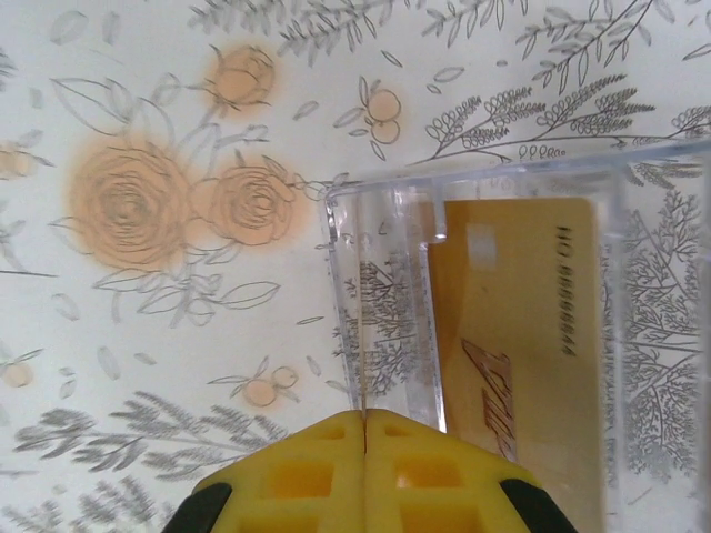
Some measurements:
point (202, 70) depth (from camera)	0.135 m
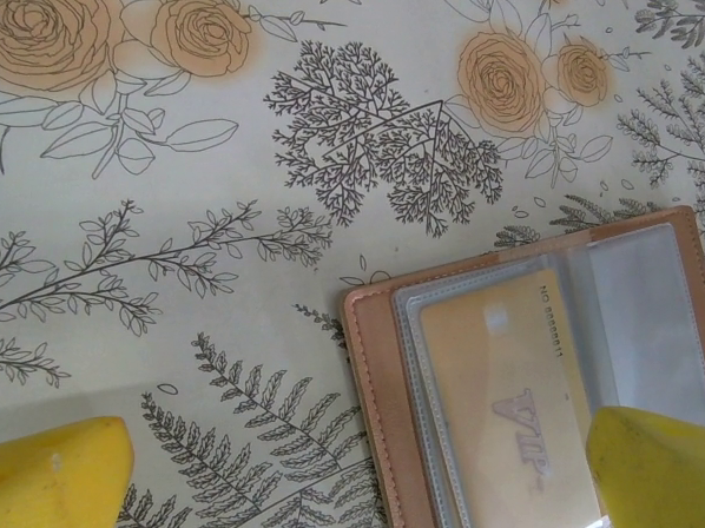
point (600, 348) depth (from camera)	0.165 m
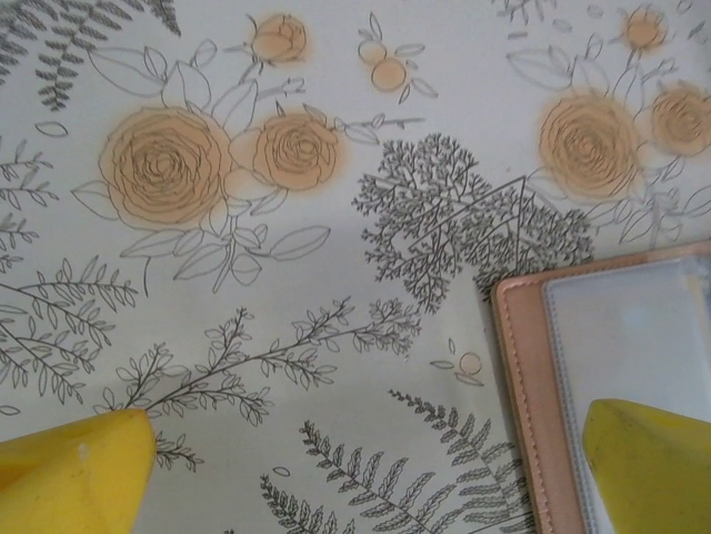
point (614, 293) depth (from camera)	0.146 m
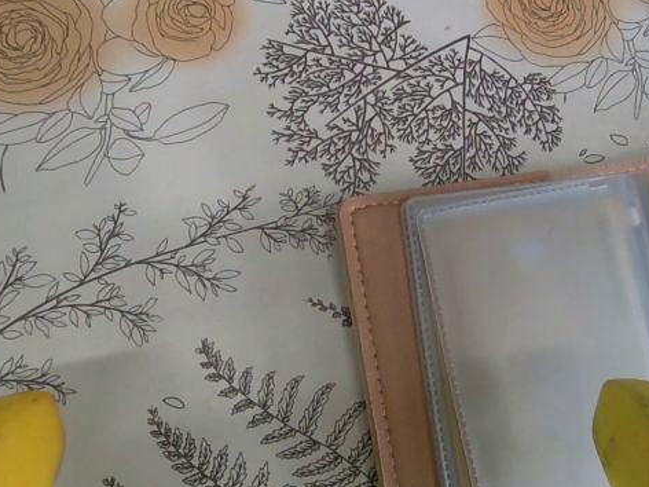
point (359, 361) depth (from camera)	0.137 m
